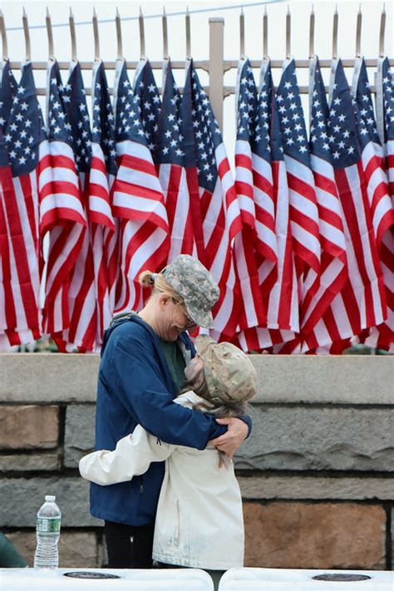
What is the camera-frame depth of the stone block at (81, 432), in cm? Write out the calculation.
Edge pixels: (78, 403), (76, 468)
Physical span parallel to the image plane ≈ 31.5 cm
Span in pixels = √((78 − 76)² + (468 − 403)²) = 65 px
Focal length ≈ 1850 px
Depth = focal length × physical span / span in pixels = 1850 × 31.5 / 65 = 896.5 cm
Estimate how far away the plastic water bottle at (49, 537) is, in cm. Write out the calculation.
Edge pixels: (50, 495), (45, 569)
Physical span parallel to the image plane ≈ 23.4 cm
Span in pixels = √((50 − 45)² + (569 − 495)²) = 74 px
Depth = focal length × physical span / span in pixels = 1850 × 23.4 / 74 = 585.0 cm
